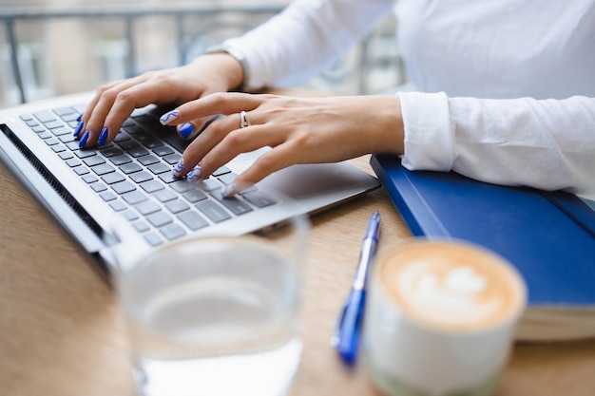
If I'm looking through this camera, how far away is the spot at pixel <475, 90>? A rough figure will do.

0.86 metres

In the actual world, the laptop keyboard at <144, 176> is how far from the shirt cuff at <427, 131>? A rough figure will do.

0.23 metres

Compute the norm of the vector from the cappuccino foam at <451, 285> to the blue ballpoint pen at <355, 297>. A rough figure will do.

0.08 metres

